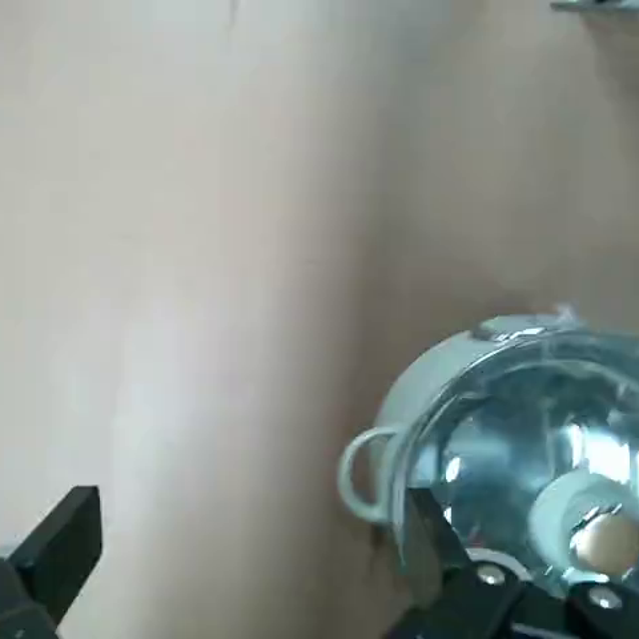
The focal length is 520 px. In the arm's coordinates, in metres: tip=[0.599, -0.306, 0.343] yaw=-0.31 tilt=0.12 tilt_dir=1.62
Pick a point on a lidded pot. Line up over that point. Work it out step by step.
Lidded pot: pixel (546, 453)
Going straight down, the gripper lands at: (295, 374)
Error right in the picture ≈ 0.197 m
Error up in the picture ≈ -0.051 m
Picture right, in the arm's axes = (cos(yaw), sin(yaw)) = (cos(-0.31), sin(-0.31)) = (0.952, -0.305)
Picture up, in the arm's axes = (-sin(yaw), cos(yaw)) = (0.305, 0.952)
Move = error right × picture right + error up × picture up = 0.197 × (0.952, -0.305) + (-0.051) × (0.305, 0.952) = (0.172, -0.109) m
Target = tip + move = (0.599, -0.306) + (0.172, -0.109) = (0.771, -0.415) m
Length of the move = √(0.172² + (-0.109)²) = 0.204 m
Lined up already (within 0.02 m)? 0.204 ≥ 0.02, so no
